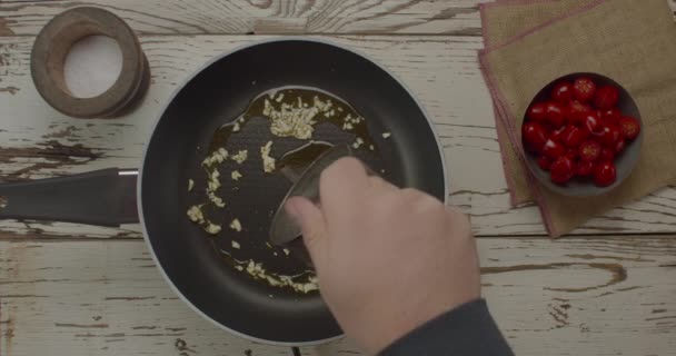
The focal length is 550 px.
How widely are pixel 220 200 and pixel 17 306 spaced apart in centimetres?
30

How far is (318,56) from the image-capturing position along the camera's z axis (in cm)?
71

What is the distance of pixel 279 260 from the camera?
0.72 m

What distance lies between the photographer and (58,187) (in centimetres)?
59

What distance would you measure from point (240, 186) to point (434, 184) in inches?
9.9

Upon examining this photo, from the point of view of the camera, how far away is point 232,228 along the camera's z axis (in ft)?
2.36

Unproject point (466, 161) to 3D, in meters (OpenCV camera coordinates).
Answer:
(0.17, -0.02, 0.72)

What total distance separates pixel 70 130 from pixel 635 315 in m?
0.78

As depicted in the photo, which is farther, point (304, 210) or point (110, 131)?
point (110, 131)

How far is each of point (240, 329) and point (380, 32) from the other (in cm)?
42

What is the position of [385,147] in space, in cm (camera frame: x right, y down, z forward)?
(6, -4, 74)

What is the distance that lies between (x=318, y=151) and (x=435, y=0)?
10.1 inches

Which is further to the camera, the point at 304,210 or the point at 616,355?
the point at 616,355

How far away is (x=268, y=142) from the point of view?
2.38 ft

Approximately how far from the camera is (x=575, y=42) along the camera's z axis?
2.40 feet

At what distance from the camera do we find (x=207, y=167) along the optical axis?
731 mm

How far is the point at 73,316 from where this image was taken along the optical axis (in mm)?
715

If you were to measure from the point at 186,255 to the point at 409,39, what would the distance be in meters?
0.41

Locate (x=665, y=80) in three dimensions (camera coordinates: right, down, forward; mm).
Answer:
(432, -128, 725)

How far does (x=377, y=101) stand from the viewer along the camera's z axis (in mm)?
737

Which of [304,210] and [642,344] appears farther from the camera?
[642,344]
